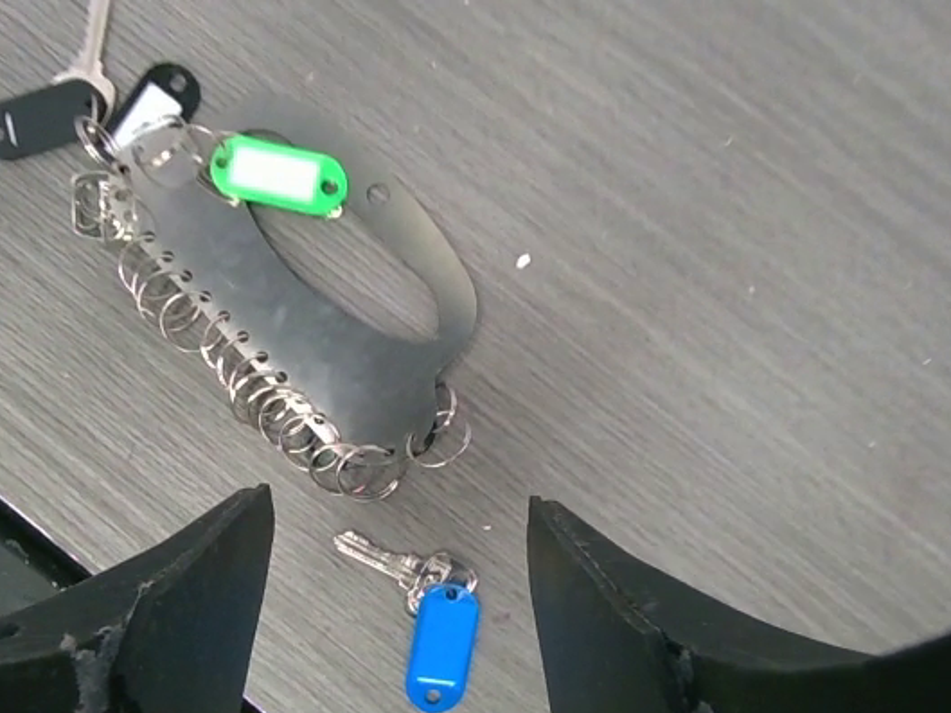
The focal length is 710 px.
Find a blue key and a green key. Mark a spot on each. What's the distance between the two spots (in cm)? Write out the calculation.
Blue key: at (444, 627), depth ≈ 25.1 cm
Green key: at (252, 169), depth ≈ 24.8 cm
Difference across the image ≈ 17.6 cm
Depth difference = 25.1 − 24.8 = 0.3 cm
Total distance = √(difference across the image² + depth difference²) = √(17.6² + 0.3²) = 17.6 cm
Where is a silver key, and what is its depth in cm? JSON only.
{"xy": [88, 63], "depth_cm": 25.6}
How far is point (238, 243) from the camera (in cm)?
25.3
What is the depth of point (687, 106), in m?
0.248
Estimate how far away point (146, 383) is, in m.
0.259
